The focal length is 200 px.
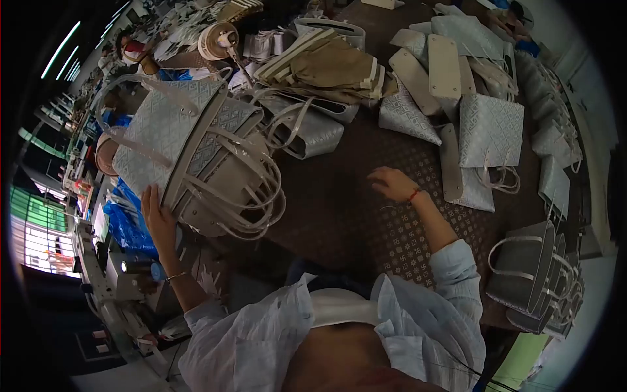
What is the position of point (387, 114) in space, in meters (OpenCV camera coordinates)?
(0.254, -0.298, 0.665)

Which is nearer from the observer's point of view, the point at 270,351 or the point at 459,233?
the point at 270,351

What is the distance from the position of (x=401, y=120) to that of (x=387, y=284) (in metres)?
0.581

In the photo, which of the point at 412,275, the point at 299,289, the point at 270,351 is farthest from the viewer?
the point at 412,275

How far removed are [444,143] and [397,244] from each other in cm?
45.0

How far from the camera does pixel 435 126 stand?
2.277ft

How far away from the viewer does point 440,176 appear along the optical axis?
0.707 meters

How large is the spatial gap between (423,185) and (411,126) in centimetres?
23.1

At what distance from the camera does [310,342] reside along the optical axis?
0.196 m

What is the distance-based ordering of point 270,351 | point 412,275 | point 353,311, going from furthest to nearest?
point 412,275, point 353,311, point 270,351

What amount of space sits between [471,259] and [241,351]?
0.424m

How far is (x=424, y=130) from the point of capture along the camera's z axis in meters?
0.645

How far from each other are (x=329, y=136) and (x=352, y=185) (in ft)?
0.666

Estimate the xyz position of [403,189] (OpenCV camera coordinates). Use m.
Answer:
(0.189, -0.013, 0.423)

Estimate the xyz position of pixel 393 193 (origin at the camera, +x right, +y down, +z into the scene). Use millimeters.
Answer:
(167, -3, 429)

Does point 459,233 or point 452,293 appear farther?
point 459,233

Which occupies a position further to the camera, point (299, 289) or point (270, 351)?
point (299, 289)

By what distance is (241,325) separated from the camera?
0.797ft

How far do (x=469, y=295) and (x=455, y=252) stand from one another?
0.302 ft

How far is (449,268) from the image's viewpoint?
30.9 cm

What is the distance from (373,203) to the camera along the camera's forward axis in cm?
71.2

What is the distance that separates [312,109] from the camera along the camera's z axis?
0.674 m

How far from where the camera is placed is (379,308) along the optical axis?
0.859ft
